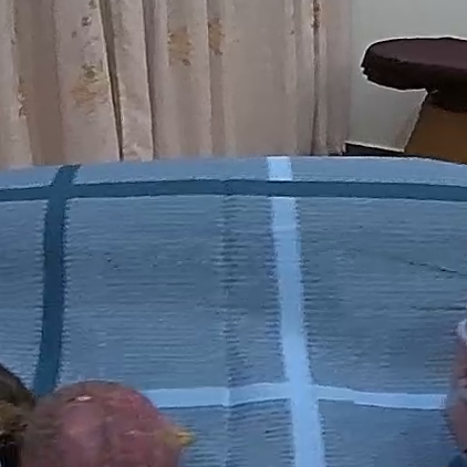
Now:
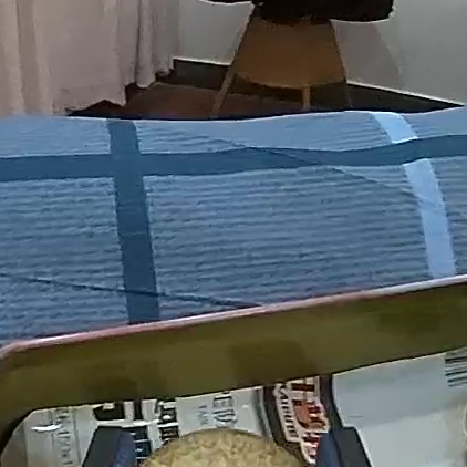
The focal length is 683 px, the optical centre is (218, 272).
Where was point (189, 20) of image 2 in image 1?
[360, 106]
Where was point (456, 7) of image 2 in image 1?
out of view
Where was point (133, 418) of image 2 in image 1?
out of view
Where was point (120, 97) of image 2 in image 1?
hidden
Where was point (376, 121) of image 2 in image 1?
out of view
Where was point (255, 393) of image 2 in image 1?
out of view
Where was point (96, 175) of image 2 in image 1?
out of view
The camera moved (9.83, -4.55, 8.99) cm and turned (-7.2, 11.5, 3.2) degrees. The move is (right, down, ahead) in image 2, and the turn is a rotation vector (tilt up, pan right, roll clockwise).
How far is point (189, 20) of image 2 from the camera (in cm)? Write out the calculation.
In image 1: (360, 106)
Lens distortion: too large to triangulate
Depth by eye ≈ 241.9 cm
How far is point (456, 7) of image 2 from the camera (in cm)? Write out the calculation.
In image 1: out of view, so can't triangulate
Depth by eye ≈ 217.1 cm
